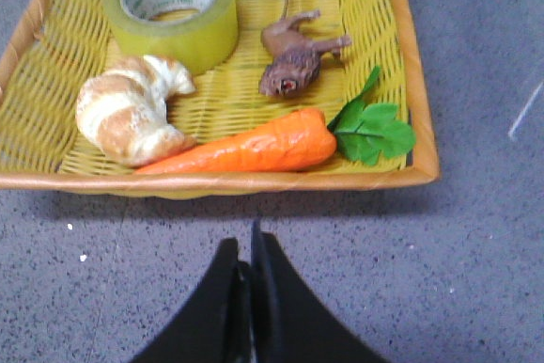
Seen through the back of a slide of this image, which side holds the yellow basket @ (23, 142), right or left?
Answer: right
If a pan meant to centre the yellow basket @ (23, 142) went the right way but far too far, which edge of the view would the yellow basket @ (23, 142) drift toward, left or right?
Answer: right
